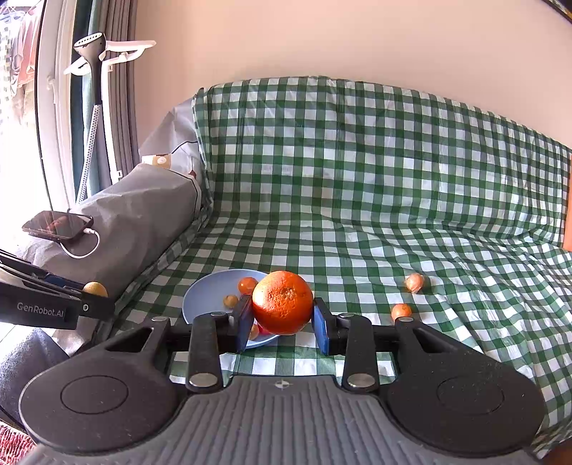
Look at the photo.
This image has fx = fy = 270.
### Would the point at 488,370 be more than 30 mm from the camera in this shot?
yes

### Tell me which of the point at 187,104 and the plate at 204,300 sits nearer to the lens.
The plate at 204,300, it seems.

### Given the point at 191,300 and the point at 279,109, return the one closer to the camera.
The point at 191,300 is the nearer one.

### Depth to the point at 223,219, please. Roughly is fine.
Roughly 776 mm.

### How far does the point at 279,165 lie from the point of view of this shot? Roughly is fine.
Somewhere near 775 mm.

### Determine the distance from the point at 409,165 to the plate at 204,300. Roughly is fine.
About 666 mm.

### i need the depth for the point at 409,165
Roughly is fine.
I'd say 714 mm.

